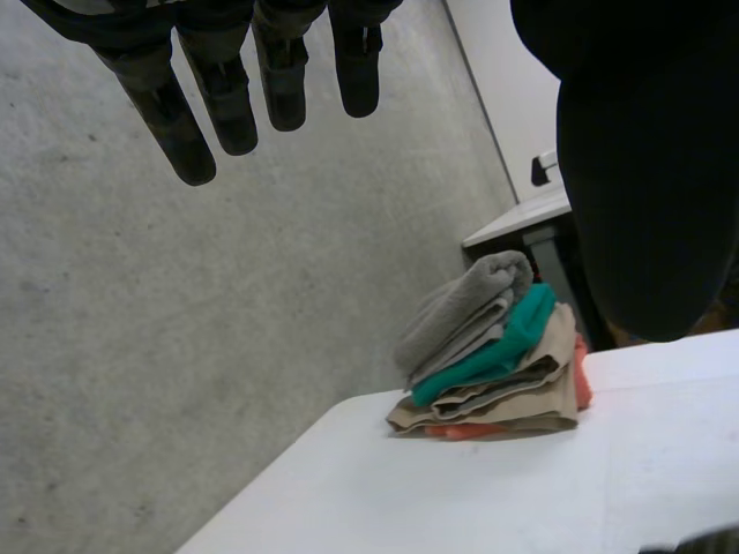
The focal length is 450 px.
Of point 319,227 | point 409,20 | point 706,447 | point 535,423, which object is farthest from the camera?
point 409,20

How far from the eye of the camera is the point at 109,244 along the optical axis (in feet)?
2.16

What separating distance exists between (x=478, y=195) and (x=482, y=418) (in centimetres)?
171.1

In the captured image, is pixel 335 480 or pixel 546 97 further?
pixel 546 97

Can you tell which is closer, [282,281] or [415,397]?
[415,397]

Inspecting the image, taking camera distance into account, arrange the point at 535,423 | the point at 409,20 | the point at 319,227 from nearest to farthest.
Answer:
the point at 535,423 < the point at 319,227 < the point at 409,20

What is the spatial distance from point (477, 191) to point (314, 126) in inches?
46.01

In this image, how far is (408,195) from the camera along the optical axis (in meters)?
1.52

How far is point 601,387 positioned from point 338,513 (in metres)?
0.37

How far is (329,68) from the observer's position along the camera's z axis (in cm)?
132.7

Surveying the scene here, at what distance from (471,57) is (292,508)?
2.57 metres

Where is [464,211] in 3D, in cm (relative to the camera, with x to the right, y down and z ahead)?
(39.8, -29.3, 192.1)

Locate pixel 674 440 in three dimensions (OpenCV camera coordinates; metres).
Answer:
(0.297, 0.156, 0.438)

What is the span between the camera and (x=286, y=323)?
0.91m

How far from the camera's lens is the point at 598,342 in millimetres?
1725

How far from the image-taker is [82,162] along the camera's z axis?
0.66 meters

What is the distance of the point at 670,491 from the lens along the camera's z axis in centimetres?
38.2

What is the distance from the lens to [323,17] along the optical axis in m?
1.38

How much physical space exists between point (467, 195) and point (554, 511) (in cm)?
172.2

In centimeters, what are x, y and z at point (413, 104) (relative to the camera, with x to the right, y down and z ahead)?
(17.0, -69.5, 177.8)

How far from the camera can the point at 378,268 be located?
4.073ft

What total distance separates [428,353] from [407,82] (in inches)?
57.70

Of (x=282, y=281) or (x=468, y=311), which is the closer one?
(x=468, y=311)
